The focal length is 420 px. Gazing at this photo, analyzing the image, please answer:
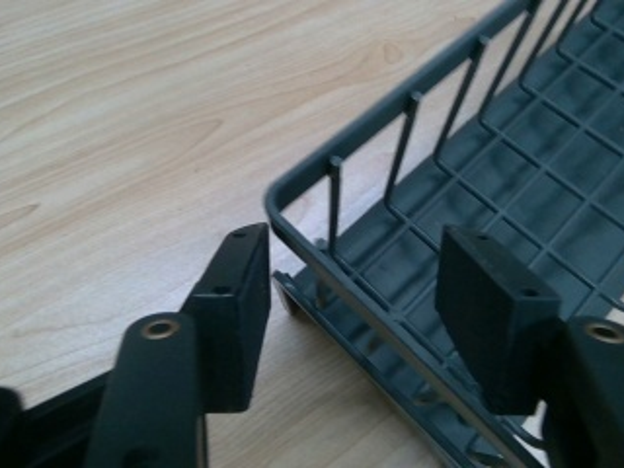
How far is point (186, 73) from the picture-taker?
0.237 meters

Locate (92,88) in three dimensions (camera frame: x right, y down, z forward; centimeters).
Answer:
(-12.1, -8.0, 23.3)

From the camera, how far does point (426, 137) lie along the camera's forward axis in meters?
0.219

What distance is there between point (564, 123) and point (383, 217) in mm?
111

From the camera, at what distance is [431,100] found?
228 millimetres

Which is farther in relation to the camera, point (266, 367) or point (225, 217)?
point (225, 217)

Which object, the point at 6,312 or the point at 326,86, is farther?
the point at 326,86

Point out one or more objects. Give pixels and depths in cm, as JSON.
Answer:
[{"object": "basket", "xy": [504, 147], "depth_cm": 21.3}]

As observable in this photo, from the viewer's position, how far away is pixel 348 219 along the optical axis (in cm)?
20.1

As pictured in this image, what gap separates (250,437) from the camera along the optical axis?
16.4 centimetres

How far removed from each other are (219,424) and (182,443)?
5.05 inches

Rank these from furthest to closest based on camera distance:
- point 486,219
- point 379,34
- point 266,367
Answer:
point 379,34 → point 486,219 → point 266,367

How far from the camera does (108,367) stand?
0.174 m

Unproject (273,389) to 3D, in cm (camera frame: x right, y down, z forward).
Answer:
(-1.5, 6.3, 17.1)

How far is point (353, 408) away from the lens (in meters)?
0.168

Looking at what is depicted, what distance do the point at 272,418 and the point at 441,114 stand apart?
17.1 centimetres

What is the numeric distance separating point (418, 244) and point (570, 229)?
0.073 m

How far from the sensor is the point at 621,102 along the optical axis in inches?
8.75
